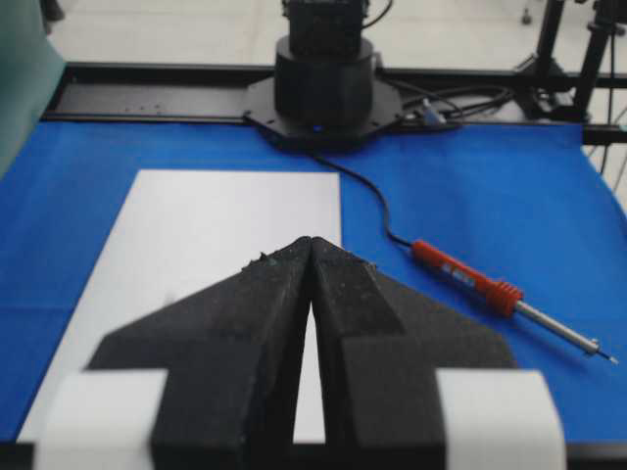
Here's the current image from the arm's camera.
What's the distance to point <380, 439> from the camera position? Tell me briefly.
In camera coordinates, point <380, 439> has a depth of 6.3cm.
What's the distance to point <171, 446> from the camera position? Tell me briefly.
In camera coordinates, point <171, 446> has a depth of 6.1cm.
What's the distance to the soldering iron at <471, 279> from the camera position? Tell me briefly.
In camera coordinates, the soldering iron at <471, 279> has a depth of 49.9cm.
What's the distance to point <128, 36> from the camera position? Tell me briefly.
In camera coordinates, point <128, 36> has a depth of 281.2cm.
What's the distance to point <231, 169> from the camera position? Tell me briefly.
In camera coordinates, point <231, 169> has a depth of 68.0cm.
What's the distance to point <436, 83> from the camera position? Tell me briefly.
In camera coordinates, point <436, 83> has a depth of 87.0cm.
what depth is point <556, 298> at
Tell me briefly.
From the viewpoint of this photo, point <556, 298> is 50.5cm away.
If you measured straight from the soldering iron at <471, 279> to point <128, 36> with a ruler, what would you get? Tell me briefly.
The segment joining the soldering iron at <471, 279> and point <128, 36> has a length of 265.4cm.
